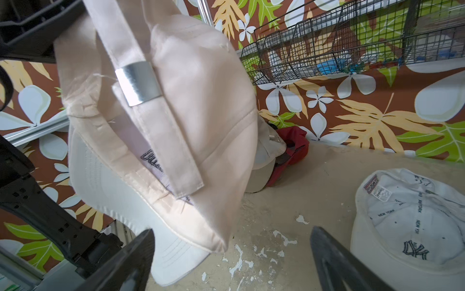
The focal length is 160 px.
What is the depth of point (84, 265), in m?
0.37
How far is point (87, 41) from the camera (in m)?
0.13
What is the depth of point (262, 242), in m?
0.41
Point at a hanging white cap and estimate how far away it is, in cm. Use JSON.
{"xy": [196, 106], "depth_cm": 11.8}
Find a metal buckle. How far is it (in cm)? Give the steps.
Pixel: (137, 83)
Opposite edges: (122, 89), (155, 76)
Apparent size = √((155 − 122)² + (89 − 76)²) = 35 px
Physical size ≈ 2.2 cm
Depth = focal length × physical size ÷ apparent size = 160 × 2.2 ÷ 35 = 10.1 cm
